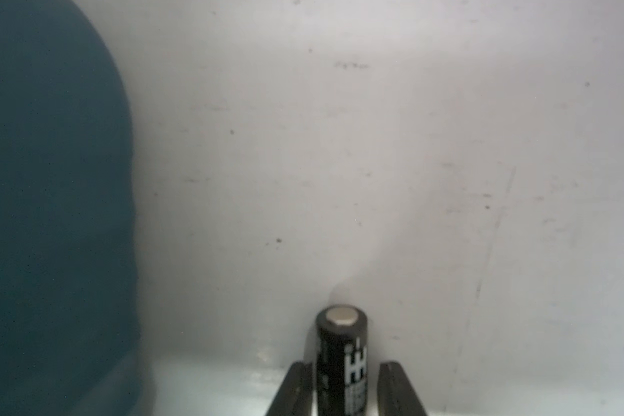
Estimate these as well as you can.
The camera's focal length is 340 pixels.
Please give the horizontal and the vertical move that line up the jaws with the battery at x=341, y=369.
0.0 centimeters right, then 1.2 centimeters up

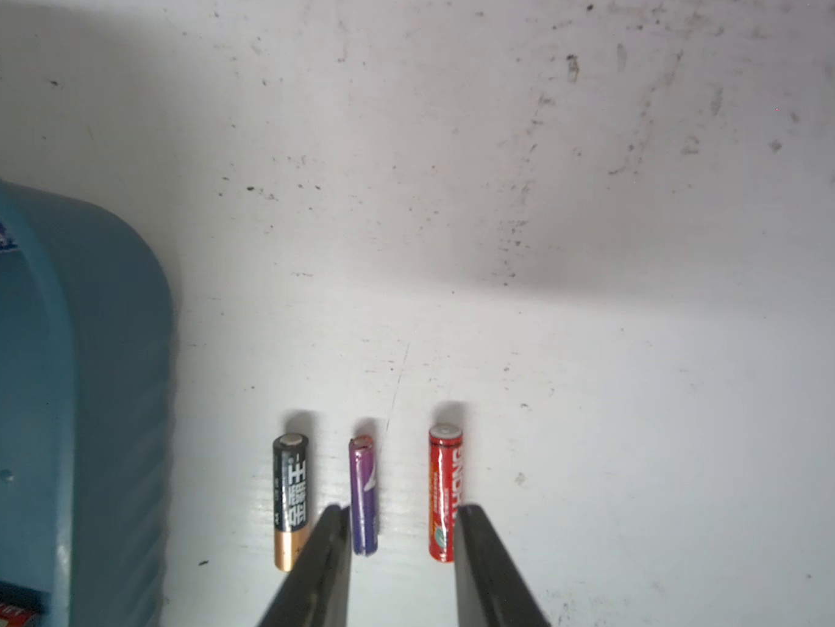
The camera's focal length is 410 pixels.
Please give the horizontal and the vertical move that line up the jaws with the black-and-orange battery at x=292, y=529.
4.0 centimeters left, then 6.0 centimeters down

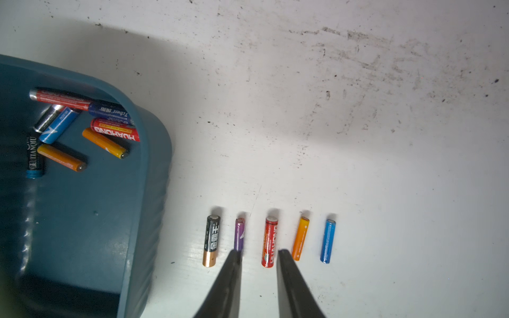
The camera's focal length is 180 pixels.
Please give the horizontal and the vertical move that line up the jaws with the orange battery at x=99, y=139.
15.4 centimeters left, then 2.5 centimeters up

